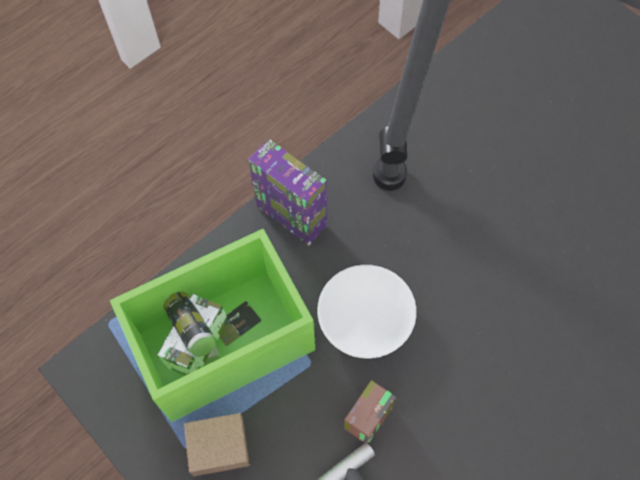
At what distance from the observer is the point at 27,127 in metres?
2.755

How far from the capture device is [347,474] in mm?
1434

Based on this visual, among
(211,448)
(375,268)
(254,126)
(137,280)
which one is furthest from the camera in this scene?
(254,126)

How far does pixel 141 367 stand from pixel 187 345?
0.281ft

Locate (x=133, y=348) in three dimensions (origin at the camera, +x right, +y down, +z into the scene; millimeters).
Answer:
(-320, 186, 1384)

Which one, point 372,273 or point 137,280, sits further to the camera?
point 137,280

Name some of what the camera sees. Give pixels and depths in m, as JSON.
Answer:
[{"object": "box", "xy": [216, 444], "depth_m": 1.435}]

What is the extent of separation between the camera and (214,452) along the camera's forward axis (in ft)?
4.689

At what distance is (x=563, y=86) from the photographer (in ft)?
5.933

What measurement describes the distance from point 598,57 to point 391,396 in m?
0.952

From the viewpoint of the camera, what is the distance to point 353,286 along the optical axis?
1.590 metres

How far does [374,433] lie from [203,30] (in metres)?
1.900

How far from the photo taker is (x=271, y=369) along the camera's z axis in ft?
5.001

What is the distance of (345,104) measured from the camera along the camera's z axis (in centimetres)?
277.5

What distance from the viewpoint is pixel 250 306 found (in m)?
1.591

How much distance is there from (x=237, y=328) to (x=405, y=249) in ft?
1.232

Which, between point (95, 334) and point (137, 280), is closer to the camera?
point (95, 334)

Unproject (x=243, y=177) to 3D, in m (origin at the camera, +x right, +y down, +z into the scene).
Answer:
(-0.252, -0.206, 2.659)
